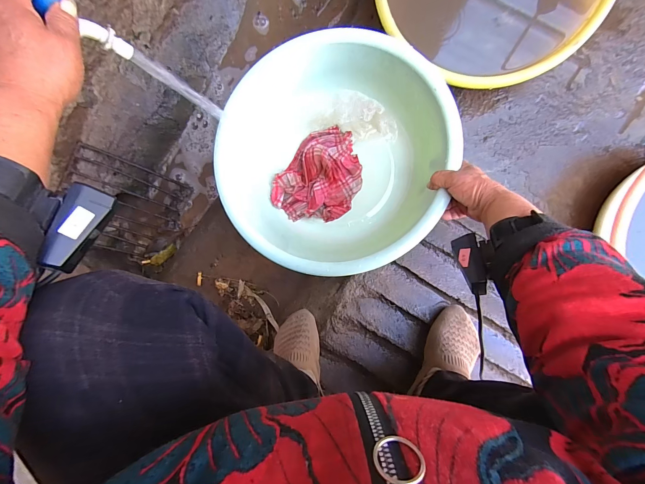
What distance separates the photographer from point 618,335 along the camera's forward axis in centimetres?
19.5

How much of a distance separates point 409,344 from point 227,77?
2.179ft

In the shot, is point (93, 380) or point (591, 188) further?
point (591, 188)

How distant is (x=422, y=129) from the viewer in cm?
50.0

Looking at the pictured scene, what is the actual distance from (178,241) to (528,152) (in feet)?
2.462

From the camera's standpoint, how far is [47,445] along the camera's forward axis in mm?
198

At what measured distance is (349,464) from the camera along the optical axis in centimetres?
13.7

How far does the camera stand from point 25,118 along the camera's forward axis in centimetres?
21.9

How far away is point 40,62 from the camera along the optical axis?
0.760 ft

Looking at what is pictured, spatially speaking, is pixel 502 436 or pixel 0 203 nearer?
pixel 502 436

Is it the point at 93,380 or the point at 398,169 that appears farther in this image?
the point at 398,169

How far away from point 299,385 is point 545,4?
89.8cm

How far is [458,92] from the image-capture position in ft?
1.827

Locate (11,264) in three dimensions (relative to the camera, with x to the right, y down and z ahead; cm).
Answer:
(-19.2, 1.4, 18.3)

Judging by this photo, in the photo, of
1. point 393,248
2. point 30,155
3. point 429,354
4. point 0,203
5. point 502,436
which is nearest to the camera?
point 502,436

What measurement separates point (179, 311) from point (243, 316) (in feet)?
1.309

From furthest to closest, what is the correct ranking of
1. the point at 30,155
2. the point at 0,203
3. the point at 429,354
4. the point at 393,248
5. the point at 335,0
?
the point at 335,0 > the point at 429,354 > the point at 393,248 > the point at 30,155 > the point at 0,203

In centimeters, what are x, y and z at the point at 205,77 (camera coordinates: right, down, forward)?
(-25.3, -35.4, 64.1)

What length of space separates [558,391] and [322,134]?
50.8 cm

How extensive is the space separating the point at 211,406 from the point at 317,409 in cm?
10.9

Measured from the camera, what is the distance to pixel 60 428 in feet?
0.636

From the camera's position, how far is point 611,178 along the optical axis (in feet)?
1.760

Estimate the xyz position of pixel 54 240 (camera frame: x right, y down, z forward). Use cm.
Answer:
(-19.9, -0.1, 22.1)
